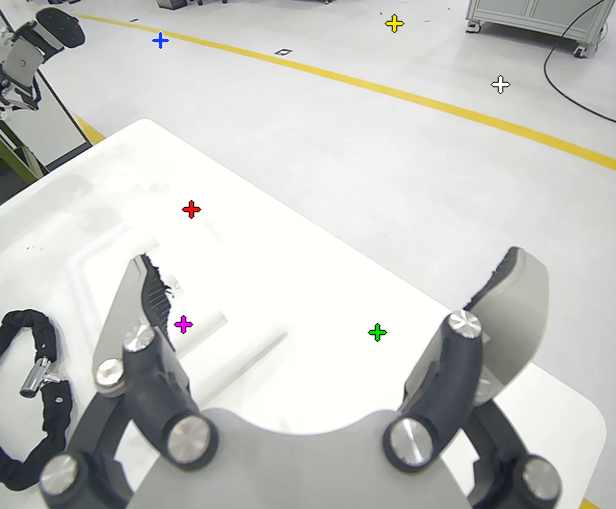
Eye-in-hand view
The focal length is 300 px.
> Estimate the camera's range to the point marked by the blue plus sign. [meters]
2.89 m
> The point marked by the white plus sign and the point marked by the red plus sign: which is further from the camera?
the point marked by the white plus sign
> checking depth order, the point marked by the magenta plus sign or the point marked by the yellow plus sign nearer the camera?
the point marked by the magenta plus sign
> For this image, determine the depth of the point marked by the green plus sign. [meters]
0.36 m
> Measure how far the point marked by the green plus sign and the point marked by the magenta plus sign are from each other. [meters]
0.24 m
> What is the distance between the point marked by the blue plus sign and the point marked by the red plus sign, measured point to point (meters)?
3.53 m
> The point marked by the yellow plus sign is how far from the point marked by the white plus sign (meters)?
1.36 m
